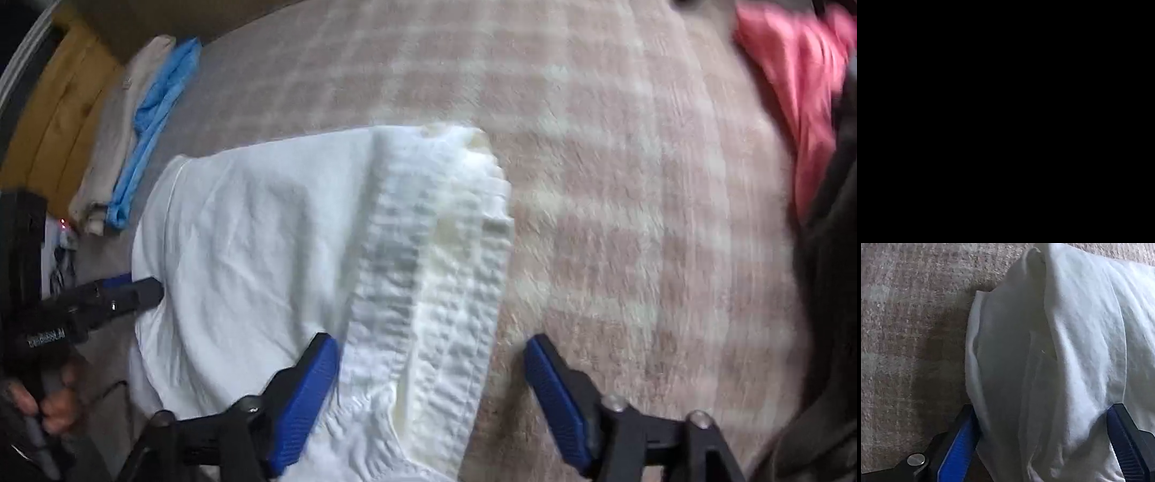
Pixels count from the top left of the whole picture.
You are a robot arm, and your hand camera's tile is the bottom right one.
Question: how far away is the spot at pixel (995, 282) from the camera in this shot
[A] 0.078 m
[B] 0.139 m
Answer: B

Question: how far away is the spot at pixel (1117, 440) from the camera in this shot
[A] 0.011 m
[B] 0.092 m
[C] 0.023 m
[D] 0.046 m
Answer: B

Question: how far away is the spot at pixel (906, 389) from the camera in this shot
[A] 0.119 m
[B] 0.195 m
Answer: A

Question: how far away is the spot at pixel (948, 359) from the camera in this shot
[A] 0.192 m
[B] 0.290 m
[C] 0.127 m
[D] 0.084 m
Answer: C

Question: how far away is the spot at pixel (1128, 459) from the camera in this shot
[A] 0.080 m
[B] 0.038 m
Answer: A

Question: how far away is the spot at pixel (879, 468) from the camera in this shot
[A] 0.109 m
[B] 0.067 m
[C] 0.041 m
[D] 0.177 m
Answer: A

